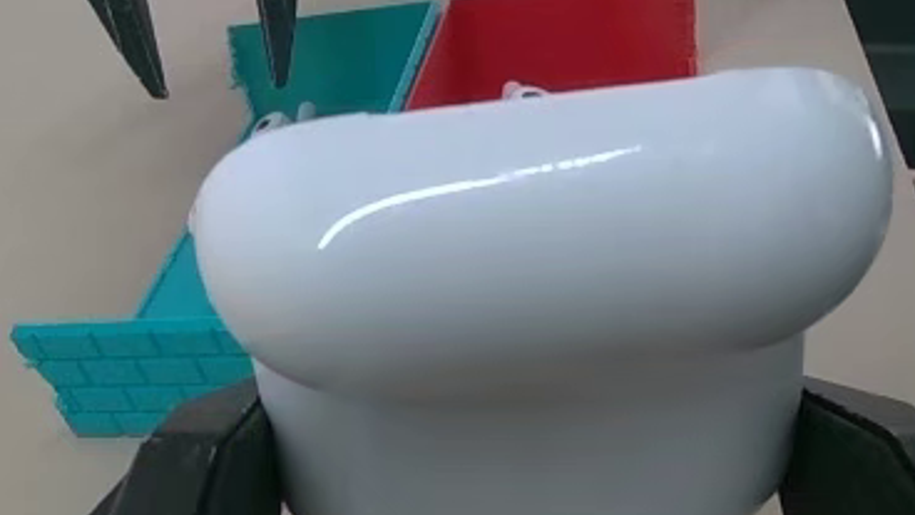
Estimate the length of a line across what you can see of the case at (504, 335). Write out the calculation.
Real size ~ 4.4 cm
Opposite edges: (254, 365), (849, 294)
Apparent size = sqrt((849 - 254)**2 + (365 - 294)**2) = 599 px
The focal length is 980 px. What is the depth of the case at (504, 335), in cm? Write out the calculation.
Distance from the camera = focal length * real size / apparent size = 980 * 4.4 / 599 = 7.2 cm
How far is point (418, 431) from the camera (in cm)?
8.4
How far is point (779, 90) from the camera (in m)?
0.070
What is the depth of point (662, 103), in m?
0.070
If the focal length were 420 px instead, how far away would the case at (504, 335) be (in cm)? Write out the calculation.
Distance from the camera = focal length * real size / apparent size = 420 * 4.4 / 599 = 3.1 cm
